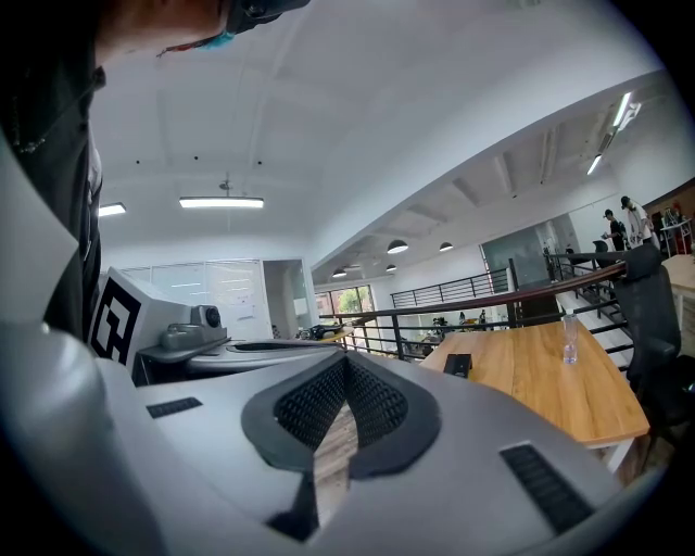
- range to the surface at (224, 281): 2.657 metres
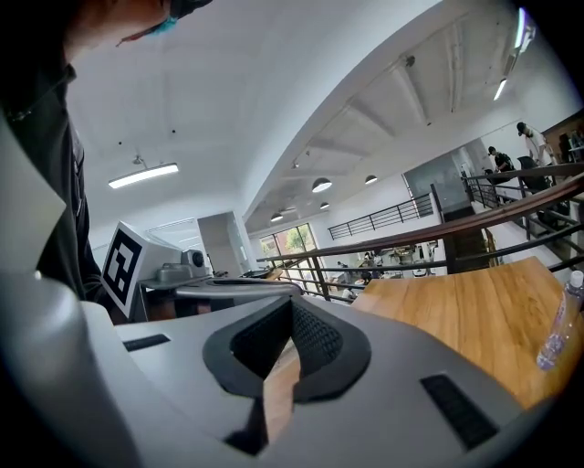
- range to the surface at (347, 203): 7.292 metres
